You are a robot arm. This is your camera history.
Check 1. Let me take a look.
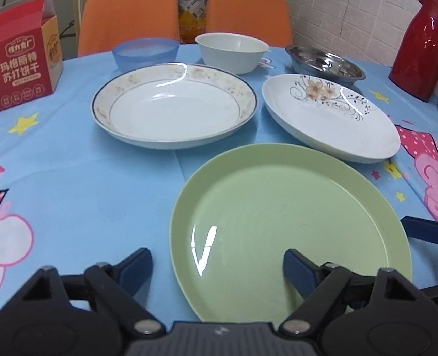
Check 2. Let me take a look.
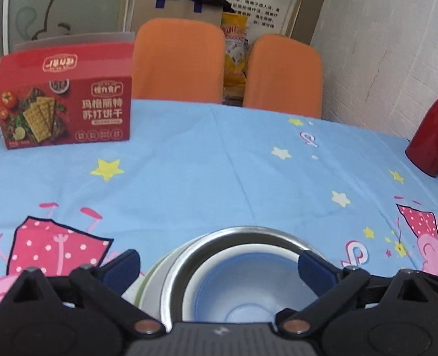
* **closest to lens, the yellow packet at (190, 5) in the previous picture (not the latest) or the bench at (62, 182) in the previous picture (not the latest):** the bench
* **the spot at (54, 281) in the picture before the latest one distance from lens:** 0.07 metres
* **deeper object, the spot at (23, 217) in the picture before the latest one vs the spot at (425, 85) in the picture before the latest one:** the spot at (425, 85) in the picture before the latest one
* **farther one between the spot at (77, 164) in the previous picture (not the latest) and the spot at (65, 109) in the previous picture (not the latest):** the spot at (65, 109) in the previous picture (not the latest)
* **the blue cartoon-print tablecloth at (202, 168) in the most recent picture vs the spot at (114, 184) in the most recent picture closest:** the spot at (114, 184) in the most recent picture
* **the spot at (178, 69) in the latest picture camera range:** 0.87 metres
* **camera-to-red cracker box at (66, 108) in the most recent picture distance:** 0.32 metres
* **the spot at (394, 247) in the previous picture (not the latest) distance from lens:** 0.16 metres
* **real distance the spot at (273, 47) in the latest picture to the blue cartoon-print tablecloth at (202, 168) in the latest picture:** 0.81 metres
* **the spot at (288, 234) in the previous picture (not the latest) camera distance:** 0.18 metres
